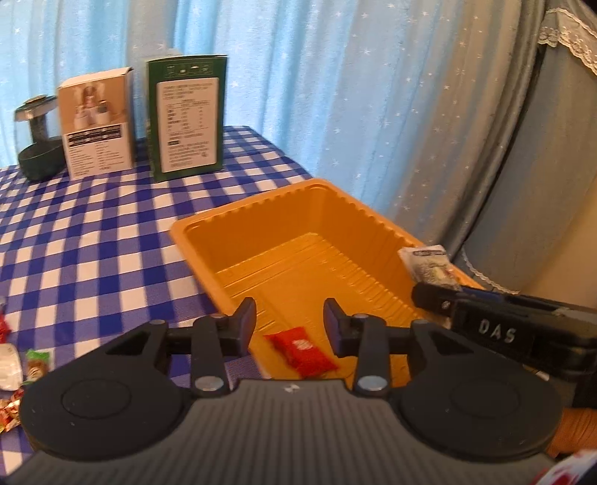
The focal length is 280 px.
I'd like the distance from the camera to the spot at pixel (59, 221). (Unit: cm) The spot at pixel (59, 221) lies at roughly 31.0 centimeters from the camera.
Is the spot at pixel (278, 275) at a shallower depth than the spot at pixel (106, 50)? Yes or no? Yes.
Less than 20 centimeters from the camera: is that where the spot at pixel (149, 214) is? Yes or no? No.
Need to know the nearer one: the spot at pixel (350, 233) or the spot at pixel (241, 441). From the camera's viewpoint, the closer of the spot at pixel (350, 233) and the spot at pixel (241, 441) is the spot at pixel (241, 441).
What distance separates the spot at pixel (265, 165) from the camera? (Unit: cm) From the lens, the spot at pixel (265, 165) is about 51.2 centimeters away.
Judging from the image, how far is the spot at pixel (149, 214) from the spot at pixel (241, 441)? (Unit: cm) The distance from the spot at pixel (149, 214) to the spot at pixel (241, 441) is 37.2 centimeters.
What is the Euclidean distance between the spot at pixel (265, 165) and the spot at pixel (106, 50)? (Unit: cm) The distance from the spot at pixel (265, 165) to the spot at pixel (106, 50) is 60.8 centimeters.
